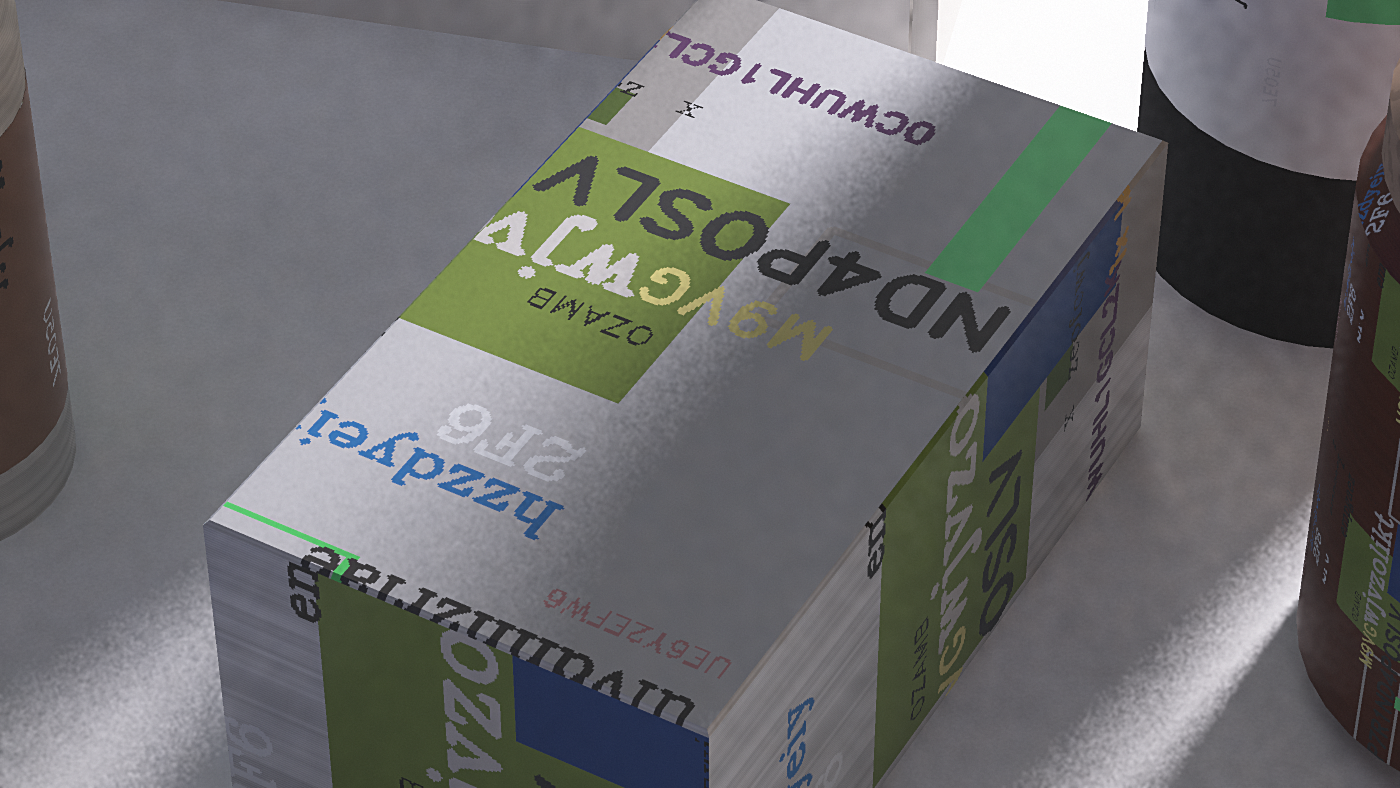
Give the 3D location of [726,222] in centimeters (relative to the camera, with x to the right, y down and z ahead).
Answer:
(0.4, -2.8, 68.9)

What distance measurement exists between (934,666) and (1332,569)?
0.07 metres

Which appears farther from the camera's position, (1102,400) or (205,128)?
(205,128)

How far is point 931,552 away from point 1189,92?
0.12m

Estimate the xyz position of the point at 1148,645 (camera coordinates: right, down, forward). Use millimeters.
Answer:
(76, 43, 712)

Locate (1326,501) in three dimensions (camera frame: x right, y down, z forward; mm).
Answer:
(101, 17, 675)

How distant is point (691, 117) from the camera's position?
71.0 cm

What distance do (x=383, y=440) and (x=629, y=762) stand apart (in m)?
0.07

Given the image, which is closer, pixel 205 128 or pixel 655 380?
pixel 655 380

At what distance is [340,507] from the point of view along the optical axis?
0.64m

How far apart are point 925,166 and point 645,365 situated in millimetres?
68

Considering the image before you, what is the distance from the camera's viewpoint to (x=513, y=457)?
25.52 inches

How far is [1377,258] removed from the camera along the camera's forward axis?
0.63 m

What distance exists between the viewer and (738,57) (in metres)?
0.72

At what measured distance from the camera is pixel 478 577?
2.063 ft

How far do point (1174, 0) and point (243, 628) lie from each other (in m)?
0.21

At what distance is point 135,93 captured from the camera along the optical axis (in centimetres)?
82.2

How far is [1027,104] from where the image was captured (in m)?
0.71

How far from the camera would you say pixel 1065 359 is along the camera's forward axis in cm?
69.6

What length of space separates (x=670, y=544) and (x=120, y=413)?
15.7 cm

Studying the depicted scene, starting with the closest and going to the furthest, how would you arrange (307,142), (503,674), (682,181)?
(503,674)
(682,181)
(307,142)

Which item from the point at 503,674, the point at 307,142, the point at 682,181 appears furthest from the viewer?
the point at 307,142
